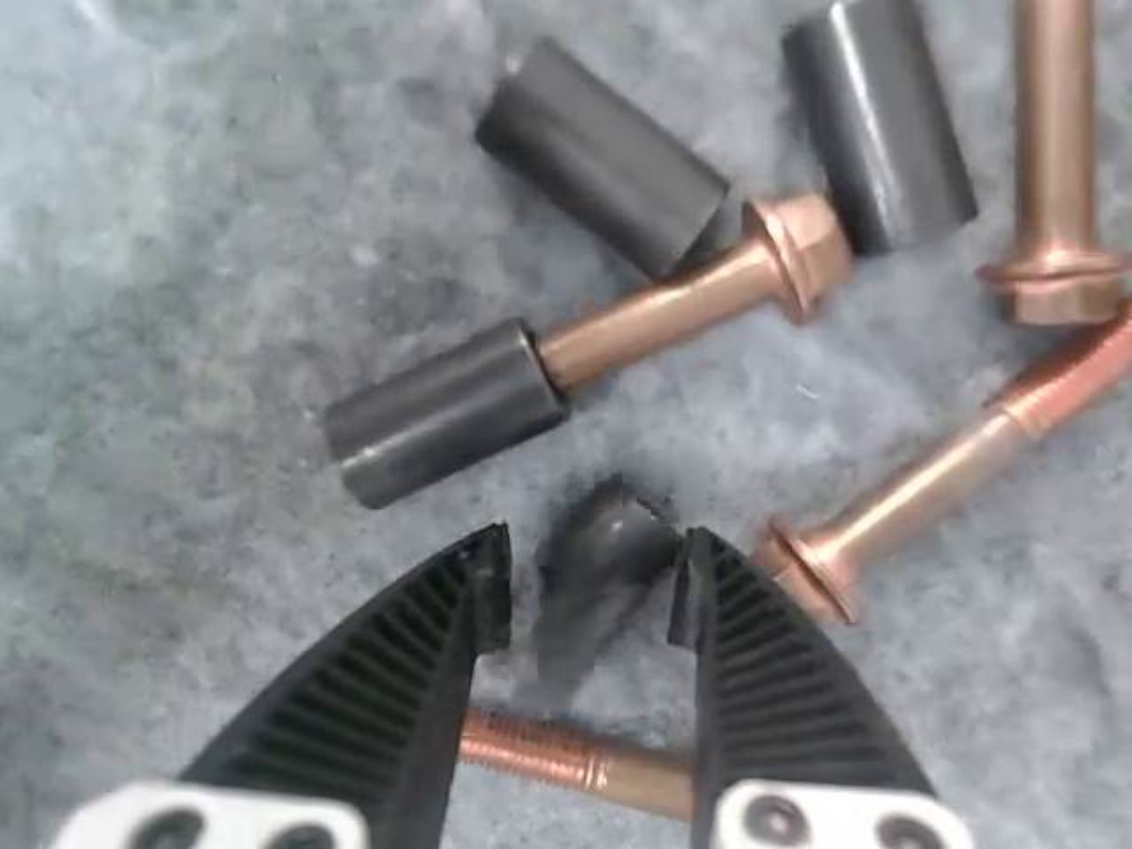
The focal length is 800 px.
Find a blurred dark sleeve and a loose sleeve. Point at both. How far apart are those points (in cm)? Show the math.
Blurred dark sleeve: pixel (600, 577), depth ≈ 13.5 cm
Loose sleeve: pixel (604, 160), depth ≈ 11.6 cm
Offset in the image plane ≈ 6.4 cm
Depth offset = 13.5 - 11.6 = 1.9 cm
Distance = sqrt(offset in the image plane^2 + depth offset^2) = sqrt(6.4^2 + 1.9^2) = 6.7 cm
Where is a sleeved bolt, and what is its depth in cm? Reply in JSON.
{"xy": [531, 381], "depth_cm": 12.5}
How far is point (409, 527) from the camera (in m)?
0.142
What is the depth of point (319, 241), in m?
0.132
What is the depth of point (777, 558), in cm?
13.5
